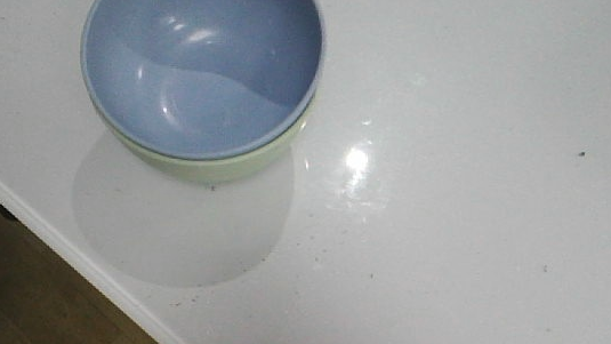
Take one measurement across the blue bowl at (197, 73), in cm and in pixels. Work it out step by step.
Physical size ≈ 12.9 cm
Edges: (83, 74), (318, 74)
Size in the image = 318 - 83 = 235 px
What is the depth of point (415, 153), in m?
0.375
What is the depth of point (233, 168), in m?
0.310
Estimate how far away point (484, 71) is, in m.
0.405
